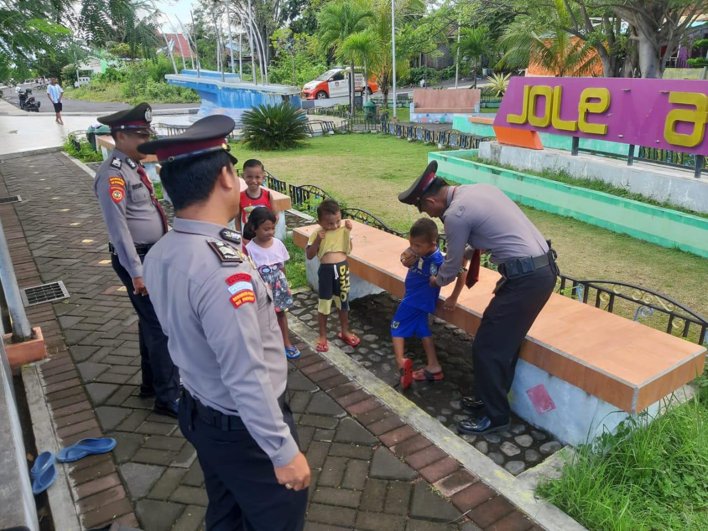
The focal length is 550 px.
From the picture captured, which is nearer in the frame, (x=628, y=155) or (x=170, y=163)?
(x=170, y=163)

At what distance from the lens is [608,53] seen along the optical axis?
1632 cm

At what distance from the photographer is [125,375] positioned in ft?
14.1

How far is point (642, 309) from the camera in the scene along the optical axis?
5.04 meters

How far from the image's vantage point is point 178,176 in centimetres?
187

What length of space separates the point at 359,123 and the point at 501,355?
1844 cm

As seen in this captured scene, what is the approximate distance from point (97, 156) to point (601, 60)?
15.9 m

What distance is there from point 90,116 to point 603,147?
75.1 feet

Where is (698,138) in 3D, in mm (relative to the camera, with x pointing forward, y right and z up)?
(7479, 4693, 1728)

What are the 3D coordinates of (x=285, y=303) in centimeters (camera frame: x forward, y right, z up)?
(434, -54, -30)

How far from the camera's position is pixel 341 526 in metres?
2.83

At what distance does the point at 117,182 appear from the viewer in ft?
11.4

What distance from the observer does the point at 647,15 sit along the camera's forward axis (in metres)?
12.9

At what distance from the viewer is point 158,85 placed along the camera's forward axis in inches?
1468

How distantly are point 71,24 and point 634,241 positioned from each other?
24.0 ft

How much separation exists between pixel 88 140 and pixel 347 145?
7.55m

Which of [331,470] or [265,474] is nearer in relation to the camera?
[265,474]

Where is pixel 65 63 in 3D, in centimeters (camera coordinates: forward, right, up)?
(315, -166, 116)

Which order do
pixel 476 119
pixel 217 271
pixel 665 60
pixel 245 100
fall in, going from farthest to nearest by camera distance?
1. pixel 245 100
2. pixel 476 119
3. pixel 665 60
4. pixel 217 271

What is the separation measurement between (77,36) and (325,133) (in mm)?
16166

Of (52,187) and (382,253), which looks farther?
(52,187)

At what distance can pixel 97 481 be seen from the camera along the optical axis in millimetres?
3161

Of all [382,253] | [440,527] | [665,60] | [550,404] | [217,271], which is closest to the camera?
[217,271]
